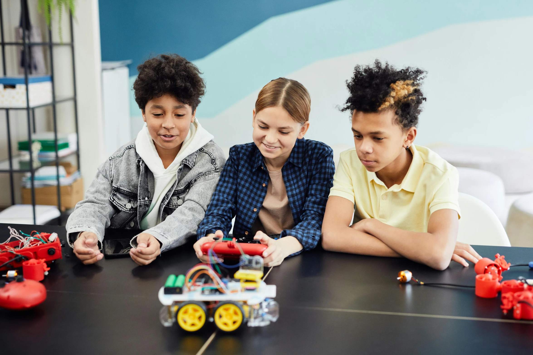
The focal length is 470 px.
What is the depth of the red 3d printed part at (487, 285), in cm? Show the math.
Endpoints: (475, 285), (500, 285)
Real size ≈ 5.7 cm
Size in pixels = 500 - 475 = 25 px
Distance from the camera = focal length · real size / size in pixels = 470 · 5.7 / 25 = 107.2 cm
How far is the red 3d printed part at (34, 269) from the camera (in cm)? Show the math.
Endpoints: (22, 268), (49, 268)
Real size ≈ 6.6 cm
Size in pixels = 49 - 22 = 27 px
Distance from the camera = focal length · real size / size in pixels = 470 · 6.6 / 27 = 114.9 cm
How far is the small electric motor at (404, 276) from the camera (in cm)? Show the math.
Endpoints: (397, 277), (411, 277)
Real size ≈ 3.5 cm
Size in pixels = 411 - 397 = 14 px
Distance from the camera = focal length · real size / size in pixels = 470 · 3.5 / 14 = 117.5 cm
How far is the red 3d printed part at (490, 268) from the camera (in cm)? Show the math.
Endpoints: (478, 260), (508, 269)
Real size ≈ 8.0 cm
Size in pixels = √((508 - 478)² + (269 - 260)²) = 31 px
Distance from the camera = focal length · real size / size in pixels = 470 · 8.0 / 31 = 121.3 cm
